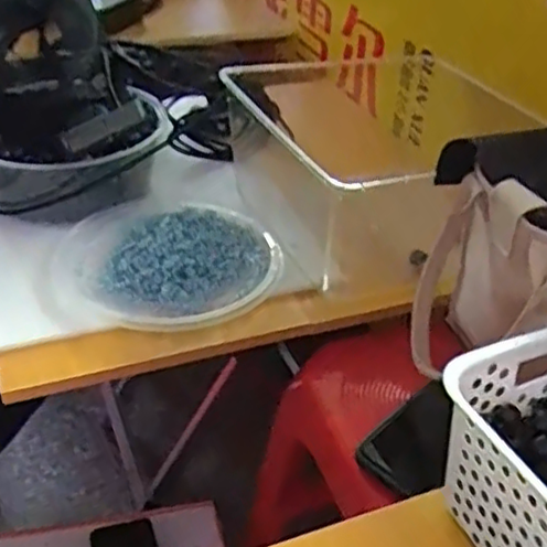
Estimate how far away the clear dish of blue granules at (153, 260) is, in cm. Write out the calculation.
Edges: (50, 267), (284, 267)
Physical size ≈ 25.1 cm
Size in the image = 284 − 50 = 234 px
Focal length ≈ 740 px
Depth = focal length × physical size / size in the image = 740 × 25.1 / 234 = 79.4 cm
